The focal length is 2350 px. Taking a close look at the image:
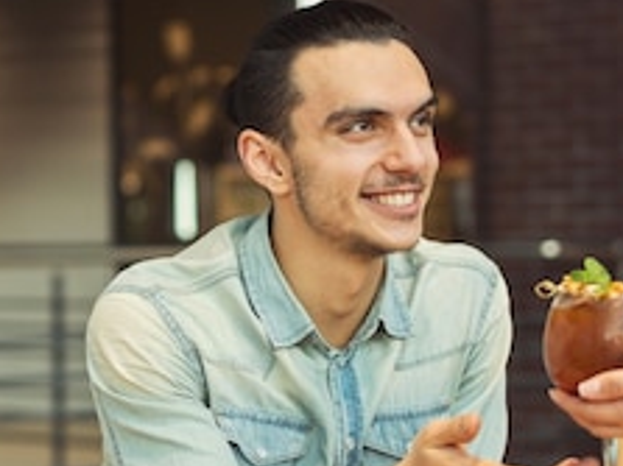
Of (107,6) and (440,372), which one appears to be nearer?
(440,372)

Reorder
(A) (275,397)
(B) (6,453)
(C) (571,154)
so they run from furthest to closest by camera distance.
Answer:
(B) (6,453) → (C) (571,154) → (A) (275,397)

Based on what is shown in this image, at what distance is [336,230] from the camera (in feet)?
8.24

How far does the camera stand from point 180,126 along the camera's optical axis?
33.5 feet

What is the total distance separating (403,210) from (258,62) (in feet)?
0.80

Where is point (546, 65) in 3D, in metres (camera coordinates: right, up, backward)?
(0.73, 0.52, -7.29)

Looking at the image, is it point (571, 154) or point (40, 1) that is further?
point (40, 1)

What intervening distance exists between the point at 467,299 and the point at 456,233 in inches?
236

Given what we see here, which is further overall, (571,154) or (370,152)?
(571,154)

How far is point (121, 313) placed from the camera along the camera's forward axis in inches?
96.8

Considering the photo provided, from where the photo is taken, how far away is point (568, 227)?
7.25 metres

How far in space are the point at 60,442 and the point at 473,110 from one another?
1930 millimetres

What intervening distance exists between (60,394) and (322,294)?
5.67m

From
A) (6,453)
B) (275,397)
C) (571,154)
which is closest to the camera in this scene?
(275,397)

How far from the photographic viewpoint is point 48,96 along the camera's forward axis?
35.8 ft

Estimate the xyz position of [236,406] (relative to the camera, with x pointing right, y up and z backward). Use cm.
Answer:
(-8, -18, -248)

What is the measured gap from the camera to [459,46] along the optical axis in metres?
7.56

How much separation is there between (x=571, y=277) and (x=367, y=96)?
0.53 meters

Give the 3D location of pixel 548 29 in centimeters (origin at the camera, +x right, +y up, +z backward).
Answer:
(73, 63, -726)

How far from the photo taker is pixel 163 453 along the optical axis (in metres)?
2.40

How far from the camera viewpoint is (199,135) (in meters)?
10.1

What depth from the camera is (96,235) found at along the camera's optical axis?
412 inches

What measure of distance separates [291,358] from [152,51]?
26.1ft
